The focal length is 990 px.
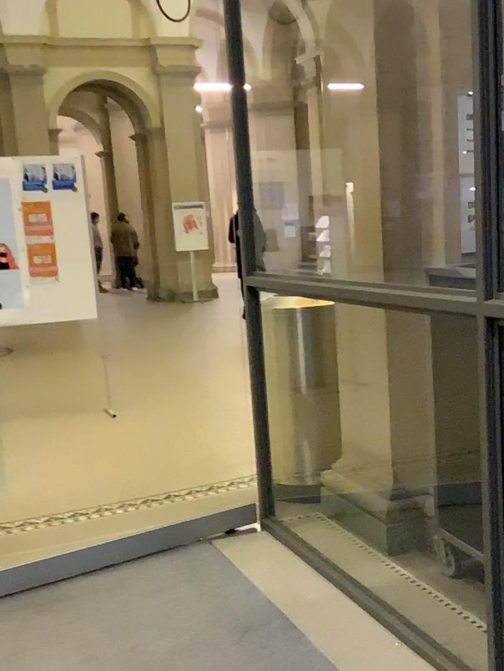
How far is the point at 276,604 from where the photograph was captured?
3561 mm

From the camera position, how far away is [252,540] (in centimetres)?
433

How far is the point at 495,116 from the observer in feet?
7.77

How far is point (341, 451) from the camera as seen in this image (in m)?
4.54

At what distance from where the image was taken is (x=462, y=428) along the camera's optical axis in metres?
3.61

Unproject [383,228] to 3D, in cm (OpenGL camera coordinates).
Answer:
(53, 43, -399)

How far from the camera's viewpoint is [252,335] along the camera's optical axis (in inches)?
170

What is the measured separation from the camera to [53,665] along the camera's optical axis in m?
3.18

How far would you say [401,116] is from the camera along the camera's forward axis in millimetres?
3840

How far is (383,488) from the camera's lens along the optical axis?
411cm
